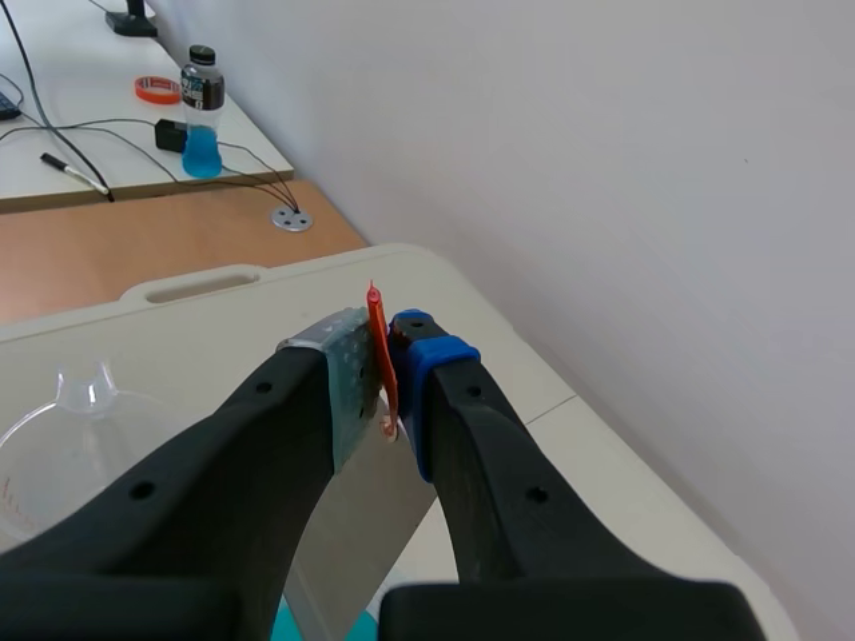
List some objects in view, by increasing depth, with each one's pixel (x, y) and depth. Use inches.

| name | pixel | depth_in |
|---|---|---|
| clear plastic measuring cup | [63, 453] | 11.8 |
| clear plastic bottle | [203, 91] | 33.8 |
| metal disc | [283, 218] | 37.9 |
| black power adapter | [170, 135] | 38.3 |

